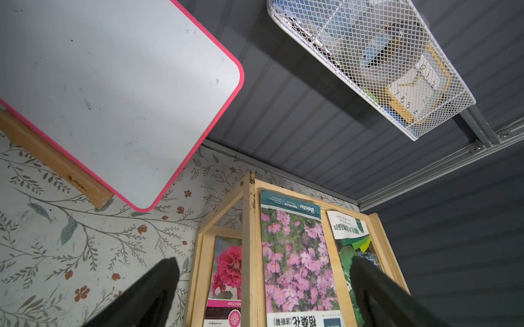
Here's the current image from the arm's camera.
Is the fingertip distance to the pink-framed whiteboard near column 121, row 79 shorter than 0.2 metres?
no

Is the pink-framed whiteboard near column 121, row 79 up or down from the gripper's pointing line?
up

